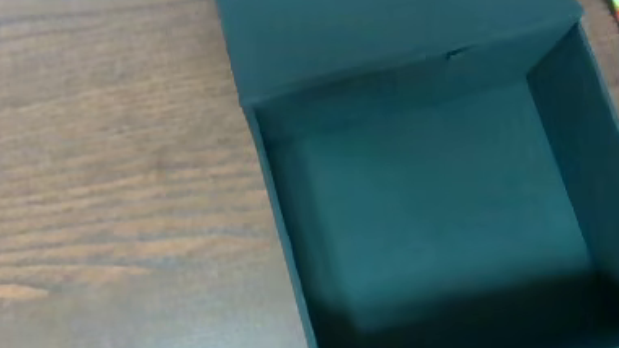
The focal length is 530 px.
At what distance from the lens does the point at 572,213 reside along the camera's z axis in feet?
1.21

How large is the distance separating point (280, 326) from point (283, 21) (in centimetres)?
19.9

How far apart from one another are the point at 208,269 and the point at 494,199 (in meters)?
0.20

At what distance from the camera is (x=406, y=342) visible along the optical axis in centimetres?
34.9

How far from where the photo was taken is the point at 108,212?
14.39 inches

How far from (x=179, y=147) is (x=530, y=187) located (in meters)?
0.25

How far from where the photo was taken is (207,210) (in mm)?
367

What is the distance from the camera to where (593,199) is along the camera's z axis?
13.37 inches

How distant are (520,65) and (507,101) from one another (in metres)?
0.03

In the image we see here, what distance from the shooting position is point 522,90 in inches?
15.22

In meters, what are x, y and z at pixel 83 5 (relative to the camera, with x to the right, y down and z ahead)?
(-0.174, -0.129, 0.401)

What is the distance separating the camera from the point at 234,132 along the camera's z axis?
0.38 metres

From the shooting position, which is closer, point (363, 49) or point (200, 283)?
point (363, 49)

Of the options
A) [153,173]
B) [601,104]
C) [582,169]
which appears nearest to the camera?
[601,104]

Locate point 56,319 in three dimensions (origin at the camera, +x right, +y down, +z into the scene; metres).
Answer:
(-0.176, 0.101, 0.349)

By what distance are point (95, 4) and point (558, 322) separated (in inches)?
15.86

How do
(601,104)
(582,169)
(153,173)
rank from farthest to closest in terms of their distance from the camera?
(153,173) → (582,169) → (601,104)

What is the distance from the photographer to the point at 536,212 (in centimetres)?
36.8

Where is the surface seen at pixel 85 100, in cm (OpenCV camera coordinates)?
(-16.7, -5.5, 38.4)

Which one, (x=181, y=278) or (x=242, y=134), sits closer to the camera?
(x=181, y=278)

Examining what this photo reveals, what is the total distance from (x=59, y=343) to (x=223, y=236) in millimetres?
135

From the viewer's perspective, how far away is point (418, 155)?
376mm

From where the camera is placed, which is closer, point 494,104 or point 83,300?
point 83,300
